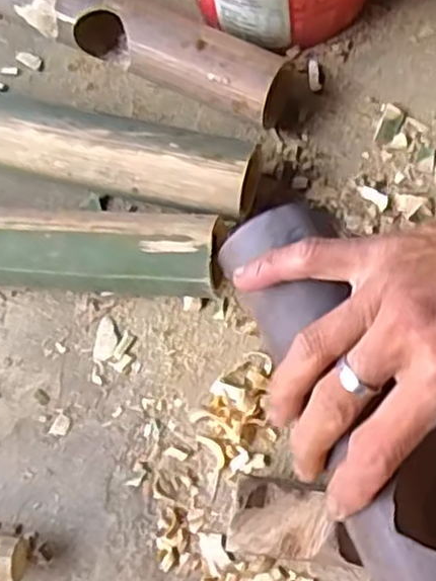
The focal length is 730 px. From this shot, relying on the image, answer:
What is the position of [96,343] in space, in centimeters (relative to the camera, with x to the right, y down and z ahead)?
(-8.2, 3.6, 51.1)

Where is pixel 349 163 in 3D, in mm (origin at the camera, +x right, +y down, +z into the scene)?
(96, -93, 526)

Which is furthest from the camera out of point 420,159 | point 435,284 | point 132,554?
point 420,159

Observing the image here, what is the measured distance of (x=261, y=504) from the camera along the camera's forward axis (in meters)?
0.430

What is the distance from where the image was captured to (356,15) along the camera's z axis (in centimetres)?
54.6

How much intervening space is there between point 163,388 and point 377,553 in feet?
0.770

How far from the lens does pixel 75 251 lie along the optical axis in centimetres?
47.0

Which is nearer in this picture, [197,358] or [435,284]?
[435,284]

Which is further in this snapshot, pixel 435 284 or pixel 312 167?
pixel 312 167

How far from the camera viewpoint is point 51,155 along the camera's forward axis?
0.500m

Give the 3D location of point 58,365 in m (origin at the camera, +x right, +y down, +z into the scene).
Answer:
(-0.108, 0.051, 0.511)

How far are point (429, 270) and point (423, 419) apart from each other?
55 mm

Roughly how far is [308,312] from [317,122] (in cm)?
26.5

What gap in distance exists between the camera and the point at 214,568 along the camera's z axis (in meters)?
0.461

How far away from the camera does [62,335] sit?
1.691 ft

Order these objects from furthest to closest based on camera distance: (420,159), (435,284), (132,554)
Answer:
(420,159), (132,554), (435,284)

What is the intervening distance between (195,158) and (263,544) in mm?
244

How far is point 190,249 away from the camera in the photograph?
0.457 meters

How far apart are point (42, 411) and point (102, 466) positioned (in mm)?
56

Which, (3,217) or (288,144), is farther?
(288,144)

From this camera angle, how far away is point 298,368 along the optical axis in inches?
11.46

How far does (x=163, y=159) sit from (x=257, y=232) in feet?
0.579

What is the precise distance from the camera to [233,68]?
19.88 inches
